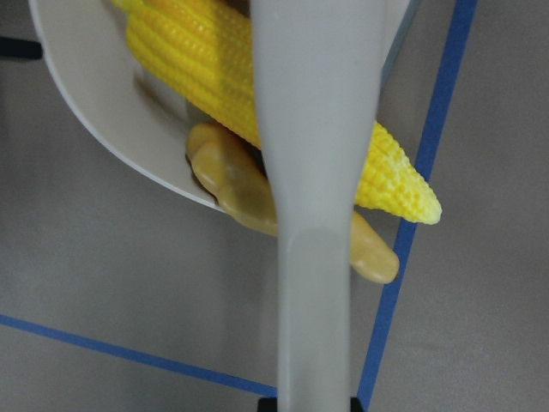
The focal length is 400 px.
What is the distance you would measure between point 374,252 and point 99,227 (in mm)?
199

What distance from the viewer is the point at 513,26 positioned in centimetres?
19.6

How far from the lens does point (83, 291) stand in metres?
0.310

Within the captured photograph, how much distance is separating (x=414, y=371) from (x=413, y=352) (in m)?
0.015

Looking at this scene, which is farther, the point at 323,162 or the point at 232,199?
the point at 232,199

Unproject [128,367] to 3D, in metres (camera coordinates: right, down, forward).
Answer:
(-0.120, 0.133, 0.324)

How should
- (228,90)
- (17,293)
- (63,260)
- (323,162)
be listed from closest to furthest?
(323,162) → (228,90) → (63,260) → (17,293)

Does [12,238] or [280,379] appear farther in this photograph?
[12,238]

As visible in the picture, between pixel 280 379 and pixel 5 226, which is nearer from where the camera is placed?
pixel 280 379

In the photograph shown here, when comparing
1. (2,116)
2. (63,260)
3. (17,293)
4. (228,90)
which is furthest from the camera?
(17,293)

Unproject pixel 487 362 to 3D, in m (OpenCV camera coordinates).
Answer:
(0.137, 0.102, 0.255)

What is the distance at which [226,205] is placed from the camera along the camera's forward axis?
20.3 centimetres

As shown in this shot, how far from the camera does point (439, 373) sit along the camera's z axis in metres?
0.265

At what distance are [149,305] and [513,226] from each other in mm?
251

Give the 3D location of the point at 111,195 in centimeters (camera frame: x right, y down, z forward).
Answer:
(-11.5, -0.7, 27.8)

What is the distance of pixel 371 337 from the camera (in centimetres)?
26.8

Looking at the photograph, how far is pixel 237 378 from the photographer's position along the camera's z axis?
0.993 ft

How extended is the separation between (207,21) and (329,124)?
0.105m

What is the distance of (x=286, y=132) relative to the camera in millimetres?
113

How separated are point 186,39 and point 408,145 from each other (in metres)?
0.131

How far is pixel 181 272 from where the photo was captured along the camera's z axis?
285mm

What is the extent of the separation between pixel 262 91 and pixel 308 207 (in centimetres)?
3.7

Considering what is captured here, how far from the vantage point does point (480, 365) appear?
0.257m
